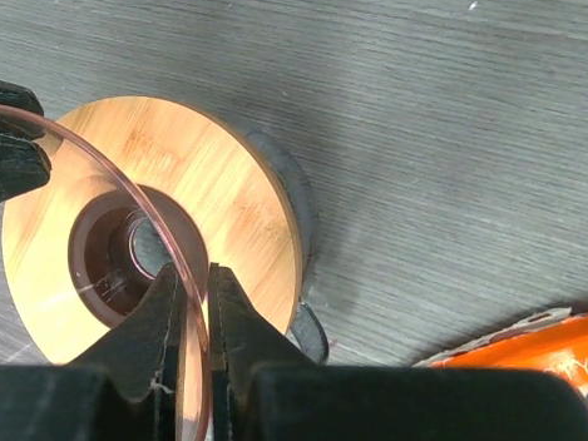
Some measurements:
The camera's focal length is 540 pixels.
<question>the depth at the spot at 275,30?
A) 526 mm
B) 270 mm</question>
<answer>B</answer>
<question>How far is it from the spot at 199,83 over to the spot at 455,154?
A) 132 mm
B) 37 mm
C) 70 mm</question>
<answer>A</answer>
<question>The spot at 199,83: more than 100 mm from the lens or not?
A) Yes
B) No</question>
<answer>A</answer>
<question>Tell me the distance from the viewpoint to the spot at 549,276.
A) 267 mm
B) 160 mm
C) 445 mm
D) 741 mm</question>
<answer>A</answer>
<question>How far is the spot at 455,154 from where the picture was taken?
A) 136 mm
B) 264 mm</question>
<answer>B</answer>
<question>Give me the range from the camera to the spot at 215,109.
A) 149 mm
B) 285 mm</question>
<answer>B</answer>
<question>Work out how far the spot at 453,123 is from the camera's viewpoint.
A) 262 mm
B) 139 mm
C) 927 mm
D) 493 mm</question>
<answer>A</answer>
